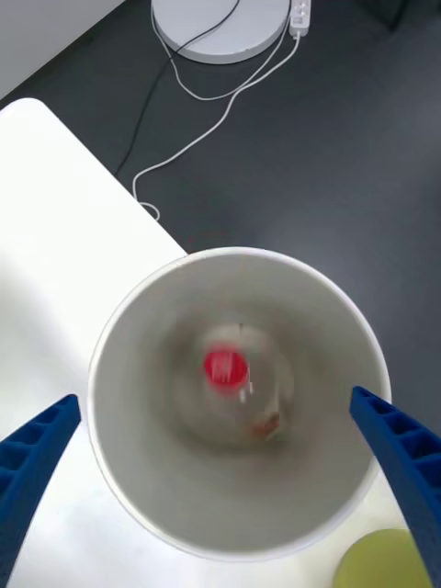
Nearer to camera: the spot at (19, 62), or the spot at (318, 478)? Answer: the spot at (318, 478)
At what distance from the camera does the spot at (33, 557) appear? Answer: 43.7 centimetres
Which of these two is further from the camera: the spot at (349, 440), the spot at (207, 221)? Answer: the spot at (207, 221)
